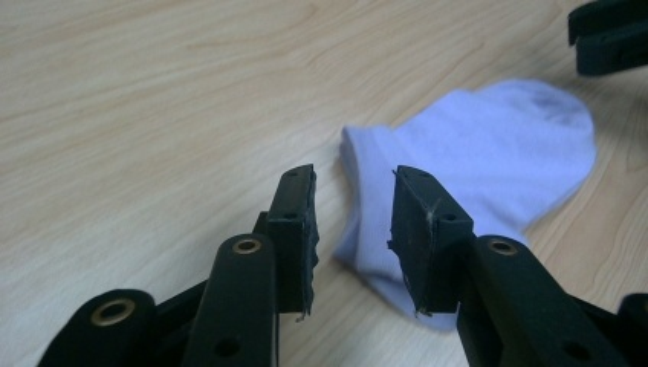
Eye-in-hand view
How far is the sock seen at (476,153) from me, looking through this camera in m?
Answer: About 0.187 m.
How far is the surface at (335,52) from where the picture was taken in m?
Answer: About 0.215 m.
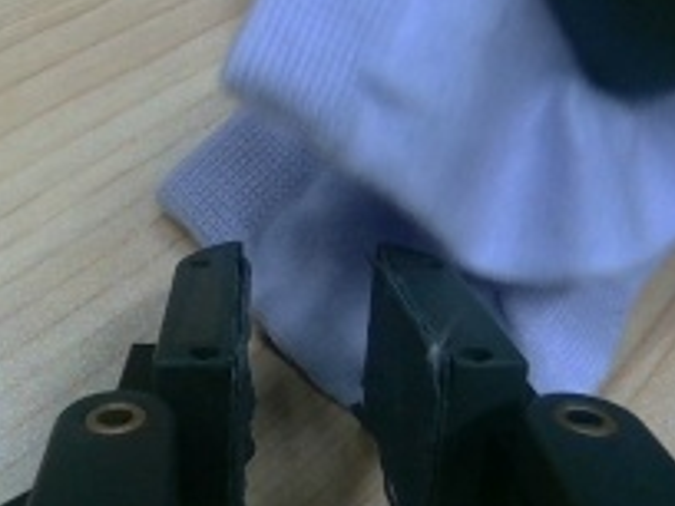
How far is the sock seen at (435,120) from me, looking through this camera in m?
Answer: About 0.081 m.
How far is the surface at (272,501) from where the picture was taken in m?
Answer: About 0.102 m.
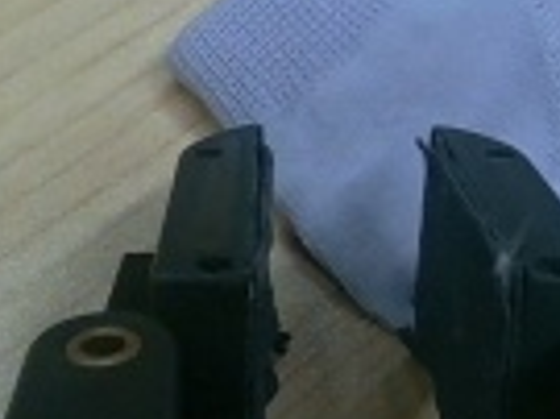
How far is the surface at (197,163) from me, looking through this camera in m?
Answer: About 0.088 m.
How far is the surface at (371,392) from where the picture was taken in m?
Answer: About 0.108 m.
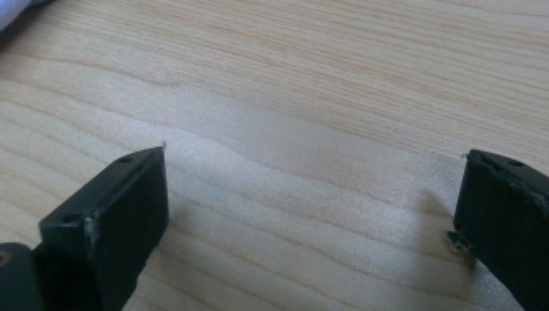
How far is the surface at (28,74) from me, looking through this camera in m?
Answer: About 0.127 m.
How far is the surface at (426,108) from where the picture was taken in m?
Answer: About 0.118 m.
